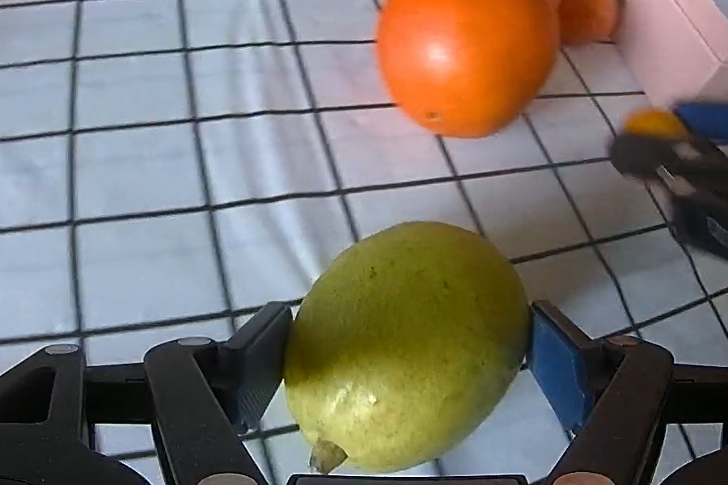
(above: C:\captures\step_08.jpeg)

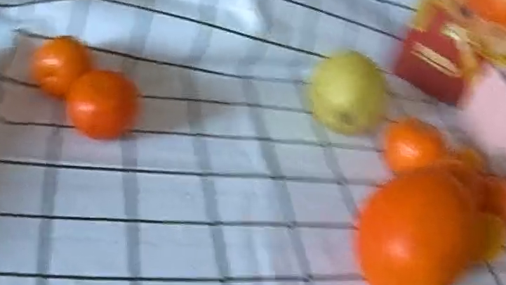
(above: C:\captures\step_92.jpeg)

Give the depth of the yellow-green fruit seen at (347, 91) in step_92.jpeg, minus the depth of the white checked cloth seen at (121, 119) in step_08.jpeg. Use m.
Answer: 0.149
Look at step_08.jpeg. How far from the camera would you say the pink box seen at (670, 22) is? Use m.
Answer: 0.281
